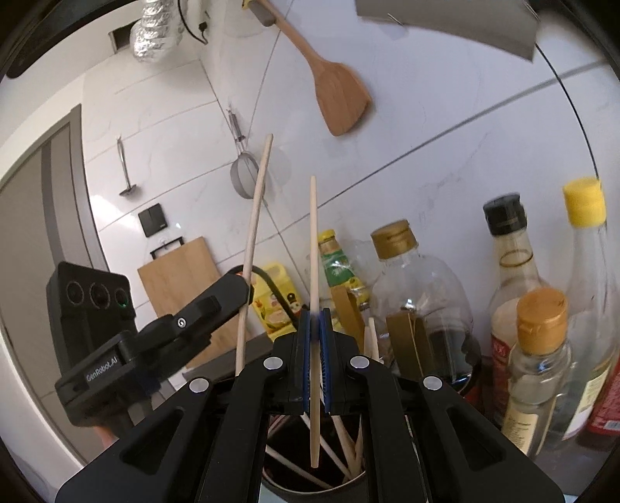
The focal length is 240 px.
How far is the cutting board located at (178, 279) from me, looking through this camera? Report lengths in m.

0.658 metres

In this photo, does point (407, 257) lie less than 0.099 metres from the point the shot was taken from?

no

